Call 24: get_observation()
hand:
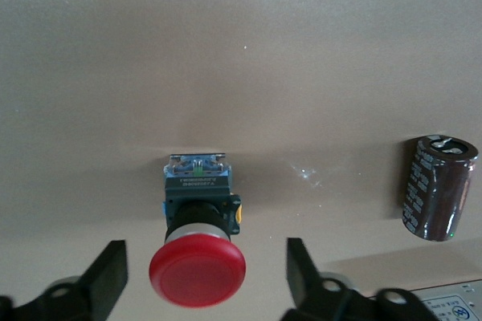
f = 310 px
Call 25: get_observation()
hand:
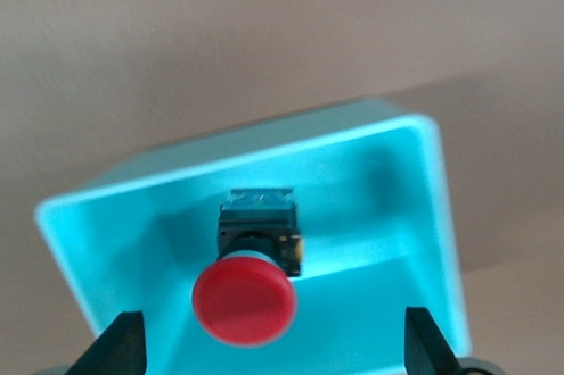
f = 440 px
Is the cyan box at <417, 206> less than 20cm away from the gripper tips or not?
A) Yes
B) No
A) Yes
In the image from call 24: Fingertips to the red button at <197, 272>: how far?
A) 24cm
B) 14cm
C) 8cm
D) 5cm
D) 5cm
